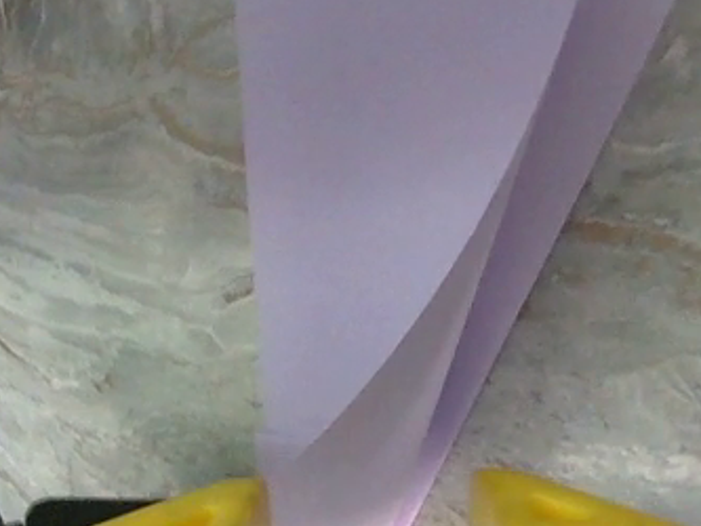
Q1. how far away is the spot at x=116, y=219 from the camera in this shot
Measure in centimetres. Round it. Just the number.
A1. 22

Q2. Which is farther from the spot the photo was taken from, the spot at x=693, y=476 or the spot at x=93, y=468?
A2. spot at x=93, y=468

Q3. I'd like to know how much farther the spot at x=51, y=314 is than the spot at x=234, y=472 from where the camera is. Measure in centimetres. Round it. Just the number.
A3. 5

Q4. If I'm looking through this camera, how far away is the spot at x=118, y=219? Measure in centimetres. Round it. Just the number.
A4. 22

Q5. the depth at the spot at x=506, y=137? Measure in centimetres. Round it. Just the number.
A5. 13

Q6. I'm wondering how far the spot at x=93, y=468 is from the spot at x=116, y=219. Measure in centimetres. Round it. Just the number.
A6. 9

Q7. distance the spot at x=51, y=314 and the spot at x=118, y=219
Measure in centimetres. Round it. Just the number.
A7. 6

